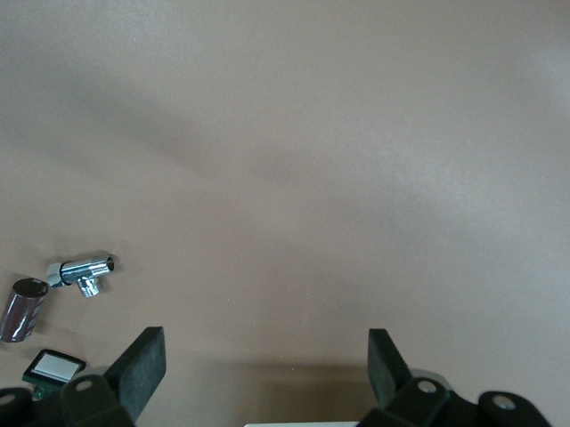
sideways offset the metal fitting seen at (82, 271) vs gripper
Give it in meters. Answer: Left: 0.192 meters
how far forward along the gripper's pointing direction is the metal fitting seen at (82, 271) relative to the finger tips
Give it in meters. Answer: 0.172 meters
